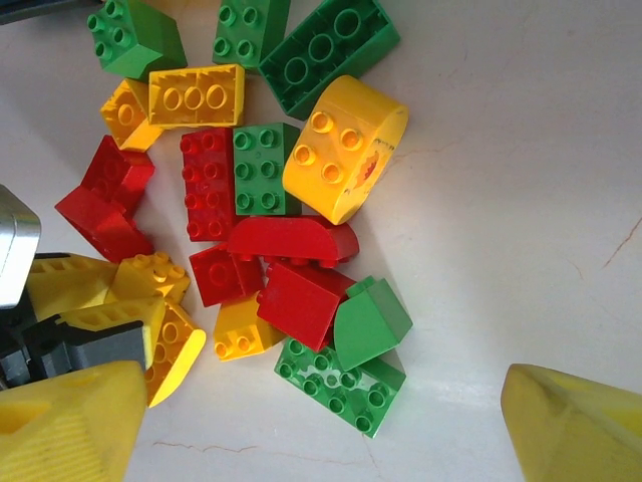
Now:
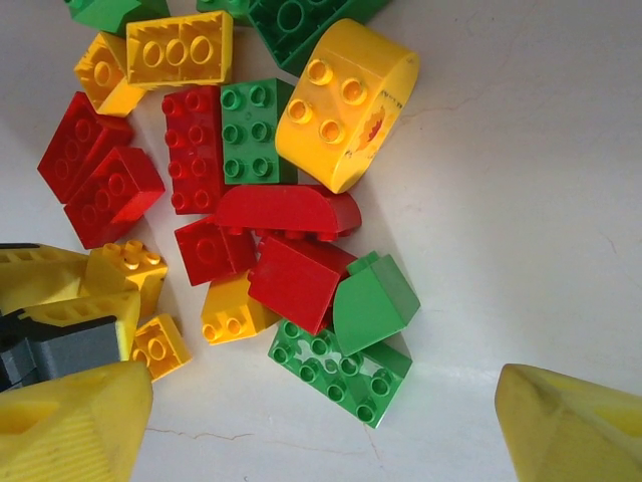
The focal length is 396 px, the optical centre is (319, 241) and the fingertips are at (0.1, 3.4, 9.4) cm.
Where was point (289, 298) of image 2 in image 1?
[294, 318]
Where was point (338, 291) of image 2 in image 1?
[338, 312]
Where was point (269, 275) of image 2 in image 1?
[276, 297]
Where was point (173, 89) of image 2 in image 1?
[190, 130]
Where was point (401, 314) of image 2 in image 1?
[395, 333]
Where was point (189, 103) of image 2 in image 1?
[204, 143]
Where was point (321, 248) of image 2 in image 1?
[323, 273]
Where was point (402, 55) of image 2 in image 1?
[393, 109]
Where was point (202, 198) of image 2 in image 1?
[215, 227]
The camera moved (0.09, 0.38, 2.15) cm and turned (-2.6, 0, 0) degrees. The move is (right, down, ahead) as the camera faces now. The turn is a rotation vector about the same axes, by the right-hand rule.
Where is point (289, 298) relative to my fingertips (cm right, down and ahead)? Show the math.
In image 1: (294, 318)
Lens distortion: small
Without the rotation = (294, 318) rotated by (2.6, 0, 0) degrees = (294, 300)
Disparity in x = 294 - 289 = 5 px, too small to triangulate
Depth by eye ≈ 17.6 cm
Right of the camera = (x - centre x) × depth / focal length = (289 - 319) × 17.6 / 396 = -1.3 cm
Down from the camera = (y - centre y) × depth / focal length = (298 - 241) × 17.6 / 396 = 2.5 cm
From the fingertips = (right, down, depth) - fingertips = (-1.3, 2.5, 17.6) - (0.1, 3.4, 9.4) = (-1.4, -0.9, 8.2) cm
Would the fingertips close on that exact spot? no
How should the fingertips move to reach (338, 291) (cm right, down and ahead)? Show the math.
In image 1: (338, 312)
Lens distortion: small
Without the rotation = (338, 312) rotated by (2.6, 0, 0) degrees = (338, 294)
Disparity in y = 294 - 291 = 3 px, too small to triangulate
Depth by eye ≈ 16.6 cm
Right of the camera = (x - centre x) × depth / focal length = (338 - 319) × 16.6 / 396 = 0.8 cm
Down from the camera = (y - centre y) × depth / focal length = (291 - 241) × 16.6 / 396 = 2.1 cm
From the fingertips = (right, down, depth) - fingertips = (0.8, 2.1, 16.6) - (0.1, 3.4, 9.4) = (0.7, -1.3, 7.2) cm
Would the fingertips close on that exact spot? no
